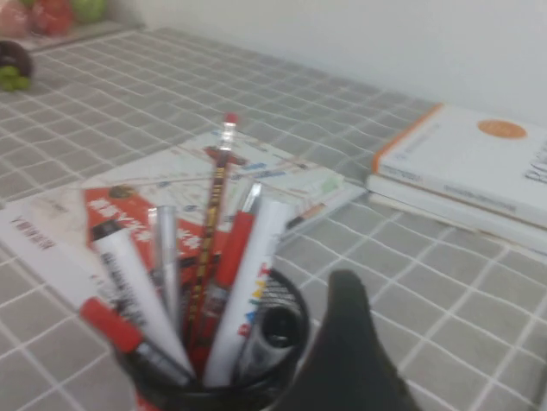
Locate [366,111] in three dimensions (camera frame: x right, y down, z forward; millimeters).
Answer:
(130, -131, 736)

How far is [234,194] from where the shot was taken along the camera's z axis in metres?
0.490

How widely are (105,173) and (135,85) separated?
13.12 inches

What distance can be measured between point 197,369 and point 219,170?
4.09 inches

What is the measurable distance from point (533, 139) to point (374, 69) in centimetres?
31.9

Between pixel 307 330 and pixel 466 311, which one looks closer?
pixel 307 330

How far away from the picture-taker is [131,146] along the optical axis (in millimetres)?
617

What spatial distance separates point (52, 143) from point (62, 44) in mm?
471

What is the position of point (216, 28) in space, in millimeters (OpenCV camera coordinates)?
(-112, -347, 1025)

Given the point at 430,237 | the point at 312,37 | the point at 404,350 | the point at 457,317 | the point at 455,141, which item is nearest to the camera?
the point at 404,350

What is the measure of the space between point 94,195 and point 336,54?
1.729 ft

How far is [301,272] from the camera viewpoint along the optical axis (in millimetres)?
426

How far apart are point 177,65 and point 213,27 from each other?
0.174m

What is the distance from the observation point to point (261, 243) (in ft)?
0.834

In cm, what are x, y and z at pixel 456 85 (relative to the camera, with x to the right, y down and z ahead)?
(25.9, -17.0, 74.9)

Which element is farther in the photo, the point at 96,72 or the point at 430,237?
the point at 96,72

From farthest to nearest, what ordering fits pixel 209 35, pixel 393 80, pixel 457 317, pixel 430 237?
pixel 209 35
pixel 393 80
pixel 430 237
pixel 457 317

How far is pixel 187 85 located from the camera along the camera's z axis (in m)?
0.815

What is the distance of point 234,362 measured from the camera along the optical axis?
259mm

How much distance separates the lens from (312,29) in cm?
87.6

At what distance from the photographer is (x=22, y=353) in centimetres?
34.3

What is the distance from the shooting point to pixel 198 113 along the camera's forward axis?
2.333 ft

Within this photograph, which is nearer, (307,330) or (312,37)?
(307,330)
